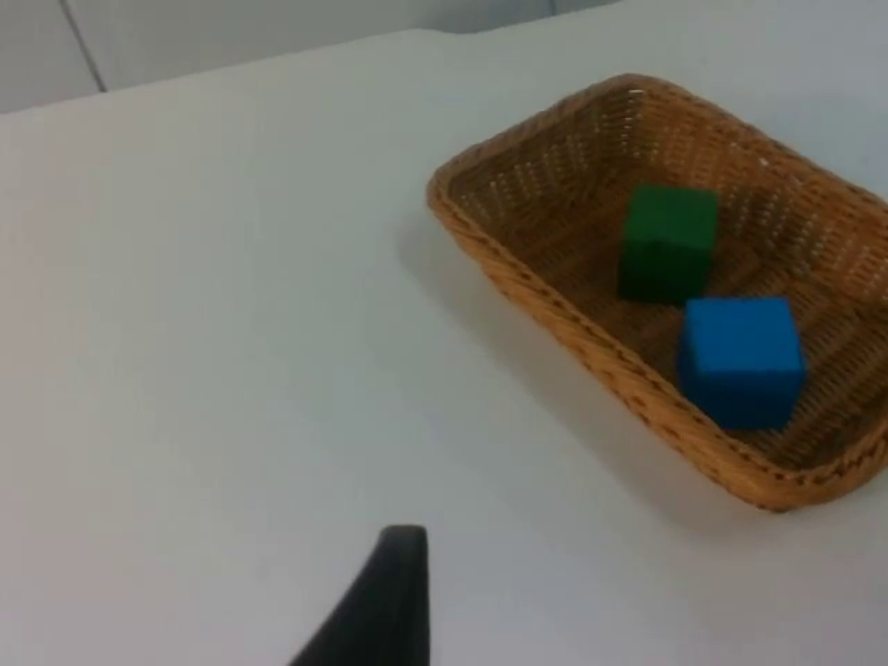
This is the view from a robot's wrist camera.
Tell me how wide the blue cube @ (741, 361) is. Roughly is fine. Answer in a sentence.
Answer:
The breadth of the blue cube @ (741, 361) is about 6 centimeters.
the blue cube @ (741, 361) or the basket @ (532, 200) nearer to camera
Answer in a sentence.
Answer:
In this photo, of the blue cube @ (741, 361) and the basket @ (532, 200), the one closer to the camera is the blue cube.
